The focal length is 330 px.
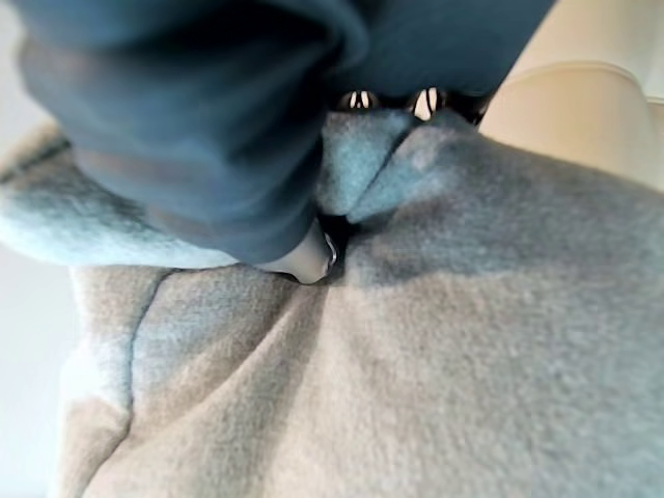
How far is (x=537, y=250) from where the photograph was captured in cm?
6.8

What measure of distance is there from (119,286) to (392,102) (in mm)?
84

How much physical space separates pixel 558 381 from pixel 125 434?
0.10 meters

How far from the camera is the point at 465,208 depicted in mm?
74

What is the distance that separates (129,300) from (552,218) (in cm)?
10.4

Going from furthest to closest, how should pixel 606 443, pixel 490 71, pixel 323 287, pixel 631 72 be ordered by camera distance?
1. pixel 631 72
2. pixel 323 287
3. pixel 490 71
4. pixel 606 443

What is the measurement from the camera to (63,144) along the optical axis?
63 millimetres

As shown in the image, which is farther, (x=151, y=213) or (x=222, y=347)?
(x=222, y=347)

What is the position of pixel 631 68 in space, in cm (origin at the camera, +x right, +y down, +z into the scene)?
(35.2, -22.1, 35.6)

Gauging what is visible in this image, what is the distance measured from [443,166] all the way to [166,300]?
0.08 m

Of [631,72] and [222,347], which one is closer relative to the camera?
[222,347]

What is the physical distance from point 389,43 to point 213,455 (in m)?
0.09

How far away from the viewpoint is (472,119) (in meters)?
0.10

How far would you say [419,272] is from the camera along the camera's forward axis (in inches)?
2.98

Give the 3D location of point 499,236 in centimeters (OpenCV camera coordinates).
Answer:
(4.0, -0.6, 7.1)

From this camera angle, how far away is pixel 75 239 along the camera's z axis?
0.215 feet

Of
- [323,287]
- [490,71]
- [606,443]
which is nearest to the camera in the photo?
[606,443]

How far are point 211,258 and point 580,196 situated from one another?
0.279 ft

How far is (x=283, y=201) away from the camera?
0.214 ft

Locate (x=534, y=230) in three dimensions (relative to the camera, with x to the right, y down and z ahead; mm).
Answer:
(46, -7, 69)

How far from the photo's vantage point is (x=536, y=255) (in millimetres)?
68

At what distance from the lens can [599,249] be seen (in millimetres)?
64

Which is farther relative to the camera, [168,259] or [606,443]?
[168,259]
